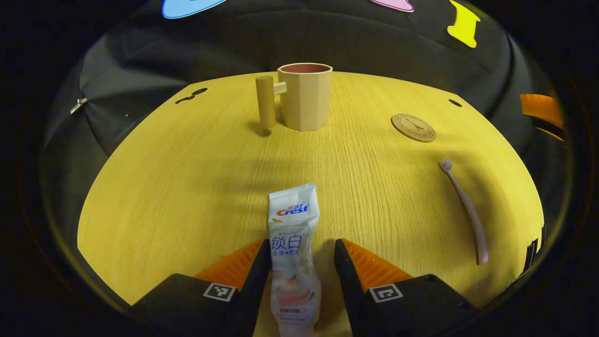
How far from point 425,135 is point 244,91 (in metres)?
0.403

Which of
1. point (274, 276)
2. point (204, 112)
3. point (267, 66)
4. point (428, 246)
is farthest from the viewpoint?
point (267, 66)

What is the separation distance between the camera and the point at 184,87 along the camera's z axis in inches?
18.85

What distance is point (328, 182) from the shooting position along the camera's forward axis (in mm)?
193

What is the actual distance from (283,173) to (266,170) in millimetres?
21

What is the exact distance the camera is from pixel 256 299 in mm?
75

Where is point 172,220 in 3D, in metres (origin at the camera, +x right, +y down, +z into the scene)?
(-0.147, 0.067, 0.155)

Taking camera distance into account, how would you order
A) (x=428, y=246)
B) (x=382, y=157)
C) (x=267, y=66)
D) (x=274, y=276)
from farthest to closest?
(x=267, y=66) → (x=382, y=157) → (x=428, y=246) → (x=274, y=276)

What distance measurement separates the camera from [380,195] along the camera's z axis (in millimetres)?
179

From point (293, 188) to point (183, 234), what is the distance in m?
0.135

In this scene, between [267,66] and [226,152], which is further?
[267,66]

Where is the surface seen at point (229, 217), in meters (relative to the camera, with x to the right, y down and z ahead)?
(-0.072, 0.056, 0.163)

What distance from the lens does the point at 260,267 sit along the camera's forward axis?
3.84 inches

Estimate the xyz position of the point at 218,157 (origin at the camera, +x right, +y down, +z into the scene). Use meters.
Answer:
(-0.111, -0.017, 0.222)

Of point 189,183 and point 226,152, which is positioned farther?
point 226,152

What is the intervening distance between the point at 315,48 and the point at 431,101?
0.377 meters

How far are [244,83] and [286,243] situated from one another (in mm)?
467

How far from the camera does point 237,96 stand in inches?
14.10

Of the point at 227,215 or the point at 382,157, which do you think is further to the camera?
the point at 382,157

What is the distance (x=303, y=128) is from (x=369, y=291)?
237 millimetres

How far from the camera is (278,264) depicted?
11.2cm

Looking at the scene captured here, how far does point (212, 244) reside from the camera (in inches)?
5.58

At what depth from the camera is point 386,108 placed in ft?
1.023
